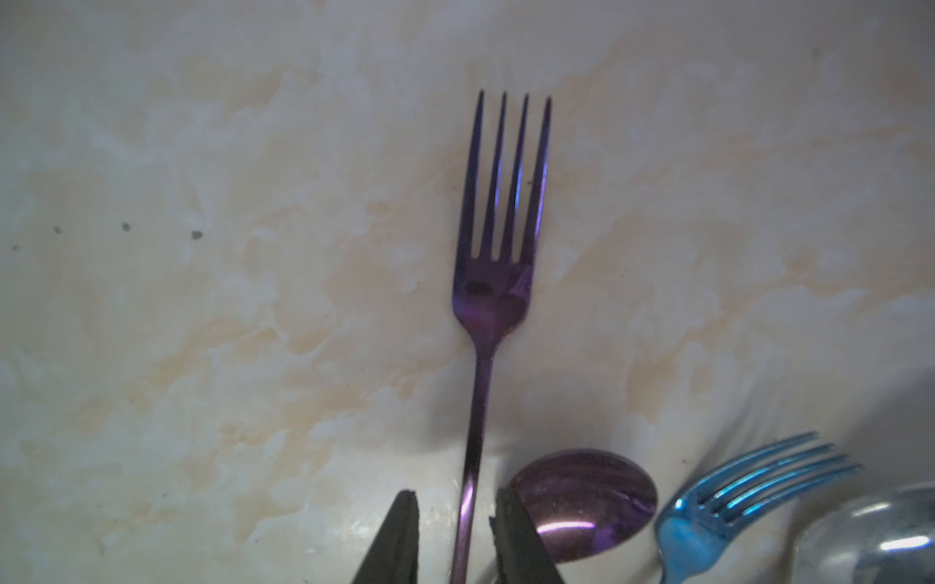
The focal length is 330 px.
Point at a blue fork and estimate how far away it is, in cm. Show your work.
Pixel: (733, 501)
Edges: (660, 552), (826, 443)
Span in pixels = sqrt((826 - 660)^2 + (552 - 443)^2) = 199 px
True span: about 6.2 cm
Depth = focal length * true span / span in pixels = 330 * 6.2 / 199 = 10.3 cm
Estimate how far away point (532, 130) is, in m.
0.097
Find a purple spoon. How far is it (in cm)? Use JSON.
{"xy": [581, 506], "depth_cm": 9.6}
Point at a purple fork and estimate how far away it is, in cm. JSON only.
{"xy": [499, 283], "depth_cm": 10.0}
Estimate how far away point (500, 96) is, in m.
0.096
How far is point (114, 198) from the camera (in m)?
0.105
